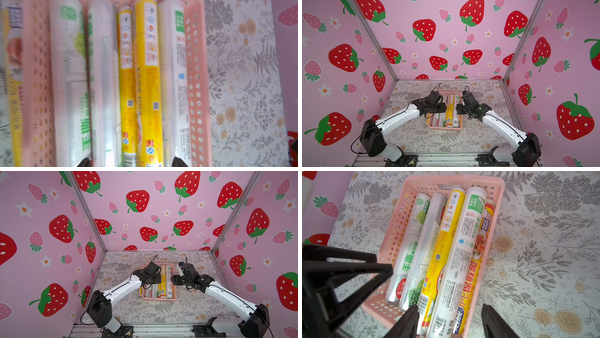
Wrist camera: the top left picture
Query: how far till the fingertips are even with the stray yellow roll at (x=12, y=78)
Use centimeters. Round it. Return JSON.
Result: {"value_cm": 9}
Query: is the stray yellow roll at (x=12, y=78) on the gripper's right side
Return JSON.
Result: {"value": false}
